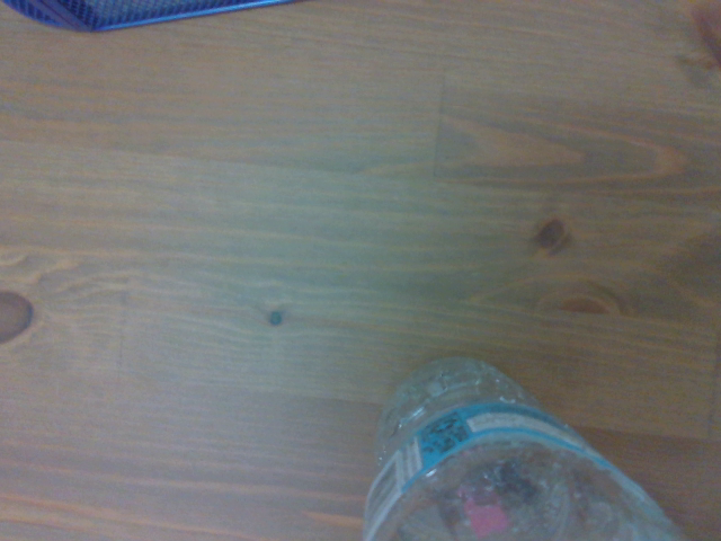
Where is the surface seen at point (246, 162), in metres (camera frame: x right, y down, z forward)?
(-0.046, -0.040, 0.273)

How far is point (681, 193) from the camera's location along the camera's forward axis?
0.270 meters

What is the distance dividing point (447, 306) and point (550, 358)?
46 millimetres

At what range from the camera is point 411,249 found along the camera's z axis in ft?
0.894

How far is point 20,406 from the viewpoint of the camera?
0.279m

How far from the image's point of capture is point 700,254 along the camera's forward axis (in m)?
0.271

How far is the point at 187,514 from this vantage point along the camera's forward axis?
278mm

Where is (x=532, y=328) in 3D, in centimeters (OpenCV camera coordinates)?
(6.8, 2.6, 27.3)

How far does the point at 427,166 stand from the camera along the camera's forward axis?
0.891 feet

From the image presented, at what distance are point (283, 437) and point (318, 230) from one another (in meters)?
0.085

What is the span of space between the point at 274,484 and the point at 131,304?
0.092 m

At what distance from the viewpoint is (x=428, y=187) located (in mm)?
272

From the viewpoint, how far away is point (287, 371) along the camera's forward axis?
275mm

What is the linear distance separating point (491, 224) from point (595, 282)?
0.153 ft

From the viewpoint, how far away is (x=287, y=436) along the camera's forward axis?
0.276 meters

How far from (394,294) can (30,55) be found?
0.567 feet

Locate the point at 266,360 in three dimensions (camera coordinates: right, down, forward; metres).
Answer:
(-0.038, 0.039, 0.275)

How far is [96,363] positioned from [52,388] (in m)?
0.021
